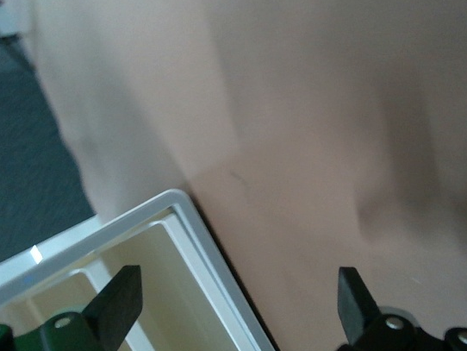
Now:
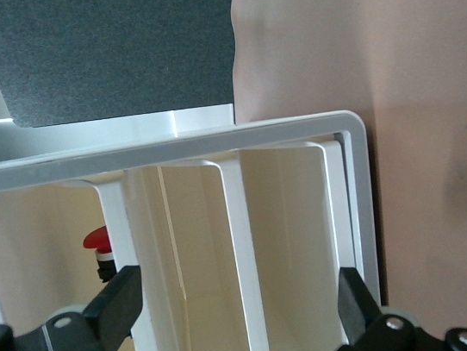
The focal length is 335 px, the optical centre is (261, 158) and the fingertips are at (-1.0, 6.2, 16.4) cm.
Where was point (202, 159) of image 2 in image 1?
[69, 270]
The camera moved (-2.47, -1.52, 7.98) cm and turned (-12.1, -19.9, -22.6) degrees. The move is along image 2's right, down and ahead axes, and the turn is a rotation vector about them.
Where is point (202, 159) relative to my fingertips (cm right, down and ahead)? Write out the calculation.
Match in image 1: (69, 270)
Lens distortion: small
With the camera's turn undone = (69, 270) rotated by (12.1, 19.9, 22.6) degrees = (193, 139)
Parallax in y = 139 - 159 = -20 px
Pixels from centre = 139 - 158 = -19 px
Depth = (focal length × move down - pixels from centre × move ahead) / parallax = (335 × (-1.52) - (-19) × 7.98) / (-20) = (-509.2 - (-151.62)) / (-20) = -357.58 / (-20) = 17.9 cm
Right of the camera = (x - centre x) × depth / focal length = (202 - 261) × 17.9 / 335 = -3.2 cm
Down from the camera = (y - centre y) × depth / focal length = (159 - 158) × 17.9 / 335 = 0.1 cm
Offset = (right, down, depth) - fingertips = (-3.2, 0.1, 17.9) - (-1.0, 6.2, 16.4) = (-2.2, -6.1, 1.5) cm
Between the fingers? no
